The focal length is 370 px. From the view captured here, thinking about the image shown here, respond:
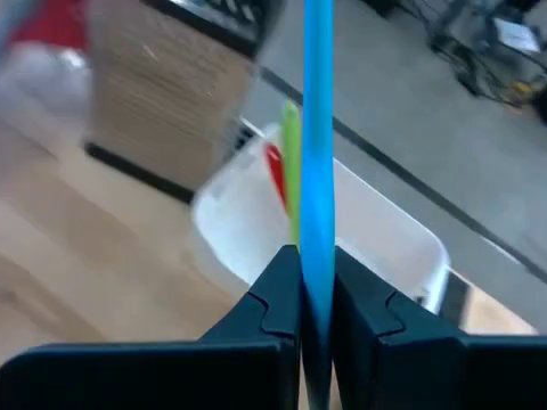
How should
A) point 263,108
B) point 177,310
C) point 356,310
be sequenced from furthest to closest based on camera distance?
point 263,108
point 177,310
point 356,310

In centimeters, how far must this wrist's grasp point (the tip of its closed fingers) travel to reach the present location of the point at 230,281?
19.3

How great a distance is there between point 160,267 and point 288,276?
0.26 meters

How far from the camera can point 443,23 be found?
8.103ft

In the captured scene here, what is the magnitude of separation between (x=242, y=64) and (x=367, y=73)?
6.617 feet

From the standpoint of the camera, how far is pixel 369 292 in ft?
0.24

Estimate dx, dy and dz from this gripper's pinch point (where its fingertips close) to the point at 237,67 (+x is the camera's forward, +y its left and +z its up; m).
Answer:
(0.123, 0.036, 0.104)

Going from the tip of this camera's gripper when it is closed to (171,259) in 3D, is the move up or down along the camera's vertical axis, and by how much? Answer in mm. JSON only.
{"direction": "down", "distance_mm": 29}

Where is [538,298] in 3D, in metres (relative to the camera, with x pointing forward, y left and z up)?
(1.638, -1.203, -0.427)

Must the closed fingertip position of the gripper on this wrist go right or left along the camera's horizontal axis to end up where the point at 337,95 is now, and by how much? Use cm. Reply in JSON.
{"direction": "right", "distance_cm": 31.7}

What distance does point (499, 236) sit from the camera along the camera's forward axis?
1756 millimetres

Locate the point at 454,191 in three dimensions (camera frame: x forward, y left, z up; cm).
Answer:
(180.7, -89.5, 6.5)

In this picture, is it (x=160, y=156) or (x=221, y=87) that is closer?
(x=221, y=87)

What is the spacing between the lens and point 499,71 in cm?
255.9

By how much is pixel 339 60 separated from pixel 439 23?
39.87 inches

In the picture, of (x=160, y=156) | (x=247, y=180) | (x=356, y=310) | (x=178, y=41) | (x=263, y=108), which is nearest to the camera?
(x=356, y=310)

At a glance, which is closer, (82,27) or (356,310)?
(356,310)

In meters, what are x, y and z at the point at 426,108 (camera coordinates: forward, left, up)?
(2.076, -0.872, 0.549)

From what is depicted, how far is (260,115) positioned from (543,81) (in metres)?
2.20

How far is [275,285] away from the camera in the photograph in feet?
0.26

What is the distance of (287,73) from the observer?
1856 millimetres

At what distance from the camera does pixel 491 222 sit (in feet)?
5.86

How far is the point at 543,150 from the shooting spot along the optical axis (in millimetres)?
2255

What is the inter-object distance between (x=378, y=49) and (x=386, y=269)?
85.79 inches

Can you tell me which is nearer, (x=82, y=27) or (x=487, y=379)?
(x=487, y=379)

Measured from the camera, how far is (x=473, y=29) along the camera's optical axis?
2.69 meters

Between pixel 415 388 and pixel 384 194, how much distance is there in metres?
1.69
